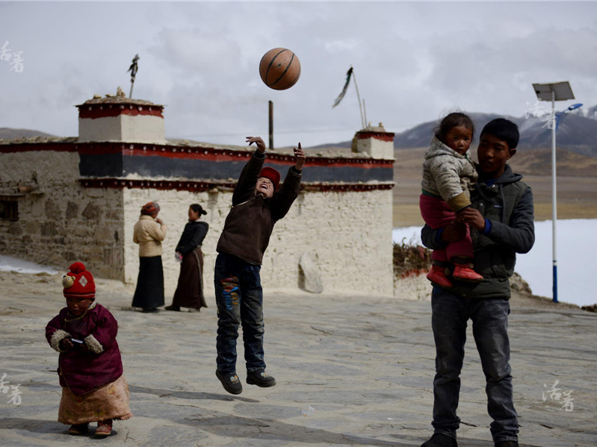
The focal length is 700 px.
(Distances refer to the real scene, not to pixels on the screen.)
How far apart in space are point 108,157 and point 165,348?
265 inches

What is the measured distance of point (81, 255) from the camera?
14.6 metres

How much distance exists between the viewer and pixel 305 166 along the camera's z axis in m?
18.2

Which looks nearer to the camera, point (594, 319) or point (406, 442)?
point (406, 442)

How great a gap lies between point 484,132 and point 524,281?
2455 centimetres

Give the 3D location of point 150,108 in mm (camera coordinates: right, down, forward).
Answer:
(-3042, -2366, 14398)

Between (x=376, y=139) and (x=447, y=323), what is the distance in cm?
1713

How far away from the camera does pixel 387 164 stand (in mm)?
21554

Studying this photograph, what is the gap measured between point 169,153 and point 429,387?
9.54 meters

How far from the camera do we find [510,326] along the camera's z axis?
12.3 m

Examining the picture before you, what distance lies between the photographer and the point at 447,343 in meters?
4.40

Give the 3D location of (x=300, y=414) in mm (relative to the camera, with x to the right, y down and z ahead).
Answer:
(17, 1450, 5325)

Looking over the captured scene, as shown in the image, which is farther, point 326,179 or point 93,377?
point 326,179

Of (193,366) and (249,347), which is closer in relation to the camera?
(249,347)

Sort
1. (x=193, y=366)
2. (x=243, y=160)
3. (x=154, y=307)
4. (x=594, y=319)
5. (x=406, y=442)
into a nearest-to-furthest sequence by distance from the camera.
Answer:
1. (x=406, y=442)
2. (x=193, y=366)
3. (x=154, y=307)
4. (x=594, y=319)
5. (x=243, y=160)

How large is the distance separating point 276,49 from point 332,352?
157 inches

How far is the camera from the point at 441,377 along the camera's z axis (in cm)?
447

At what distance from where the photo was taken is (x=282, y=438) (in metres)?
4.64

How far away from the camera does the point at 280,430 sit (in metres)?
4.86

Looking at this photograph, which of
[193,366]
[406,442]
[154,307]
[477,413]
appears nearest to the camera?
[406,442]

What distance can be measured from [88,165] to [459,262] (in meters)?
11.5

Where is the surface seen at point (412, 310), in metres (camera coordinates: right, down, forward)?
(2.40, 1.83, 14.78)

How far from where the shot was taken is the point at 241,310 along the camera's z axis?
585 centimetres
